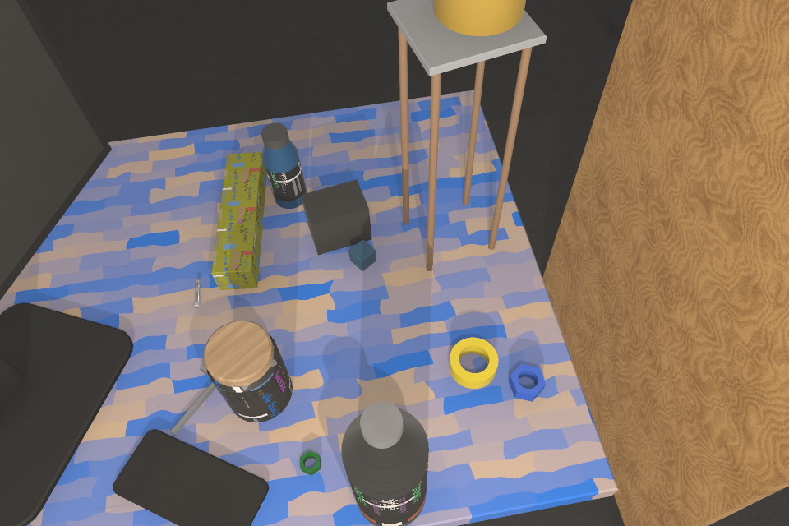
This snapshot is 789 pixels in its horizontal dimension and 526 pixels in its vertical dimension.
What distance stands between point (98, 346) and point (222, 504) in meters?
0.234

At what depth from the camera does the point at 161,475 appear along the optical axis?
2.026ft

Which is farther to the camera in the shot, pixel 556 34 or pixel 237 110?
pixel 556 34

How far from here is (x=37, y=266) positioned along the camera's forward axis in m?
0.768

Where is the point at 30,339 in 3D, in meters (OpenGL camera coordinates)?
(-0.408, -0.085, -0.702)

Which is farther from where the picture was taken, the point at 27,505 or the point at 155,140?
the point at 155,140

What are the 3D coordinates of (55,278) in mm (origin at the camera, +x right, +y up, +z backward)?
(-410, -18, -758)

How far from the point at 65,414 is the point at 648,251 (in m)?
0.783

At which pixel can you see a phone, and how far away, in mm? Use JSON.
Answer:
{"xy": [189, 484], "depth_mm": 612}

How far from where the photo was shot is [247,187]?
2.548 feet

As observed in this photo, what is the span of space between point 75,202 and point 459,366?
0.547 m

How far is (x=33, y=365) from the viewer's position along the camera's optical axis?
0.685 metres

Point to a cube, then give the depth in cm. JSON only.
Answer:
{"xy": [362, 255], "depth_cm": 73.6}

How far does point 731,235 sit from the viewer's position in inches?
28.11

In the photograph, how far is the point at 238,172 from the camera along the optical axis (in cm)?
79.1

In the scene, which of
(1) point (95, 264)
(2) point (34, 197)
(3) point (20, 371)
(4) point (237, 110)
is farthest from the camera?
(4) point (237, 110)

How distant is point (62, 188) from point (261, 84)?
1326 millimetres

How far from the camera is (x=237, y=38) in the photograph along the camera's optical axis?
201.1 cm

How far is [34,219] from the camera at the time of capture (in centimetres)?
61.9
